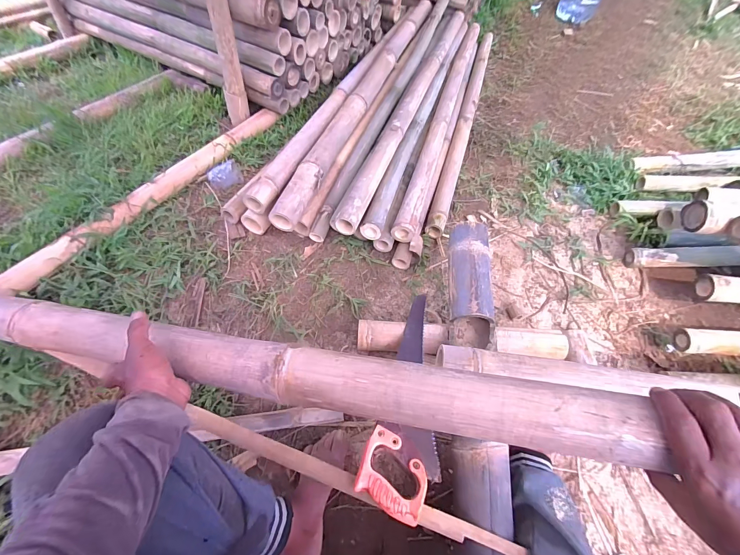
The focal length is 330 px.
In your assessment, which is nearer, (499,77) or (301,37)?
(301,37)

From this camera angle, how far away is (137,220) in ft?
2.964

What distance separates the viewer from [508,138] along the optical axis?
1.413 metres

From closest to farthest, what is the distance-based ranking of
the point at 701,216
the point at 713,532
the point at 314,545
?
the point at 713,532
the point at 314,545
the point at 701,216

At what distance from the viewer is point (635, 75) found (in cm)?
203.9

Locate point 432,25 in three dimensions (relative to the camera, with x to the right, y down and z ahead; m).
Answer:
(0.325, -1.305, 1.685)

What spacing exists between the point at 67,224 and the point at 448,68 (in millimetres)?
1614

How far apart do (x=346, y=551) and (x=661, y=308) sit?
1093mm

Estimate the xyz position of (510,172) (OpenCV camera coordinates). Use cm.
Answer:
(56.1, -41.9, 129.6)

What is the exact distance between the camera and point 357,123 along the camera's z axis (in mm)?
1177

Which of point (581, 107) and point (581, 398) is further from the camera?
point (581, 107)

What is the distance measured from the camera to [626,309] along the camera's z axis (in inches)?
38.58

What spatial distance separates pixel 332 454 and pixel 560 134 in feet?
5.257

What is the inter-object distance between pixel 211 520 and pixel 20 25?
8.632 ft

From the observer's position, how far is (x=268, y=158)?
3.871 ft

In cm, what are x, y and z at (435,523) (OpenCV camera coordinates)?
(10.3, 38.4, 50.9)

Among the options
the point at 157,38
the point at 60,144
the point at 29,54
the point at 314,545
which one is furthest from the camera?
the point at 29,54

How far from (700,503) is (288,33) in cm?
143.0

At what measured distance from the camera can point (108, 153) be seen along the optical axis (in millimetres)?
1084

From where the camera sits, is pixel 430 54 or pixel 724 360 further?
pixel 430 54

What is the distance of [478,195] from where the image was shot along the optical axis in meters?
1.189

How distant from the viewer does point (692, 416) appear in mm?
297

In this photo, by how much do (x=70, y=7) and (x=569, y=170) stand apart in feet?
7.897
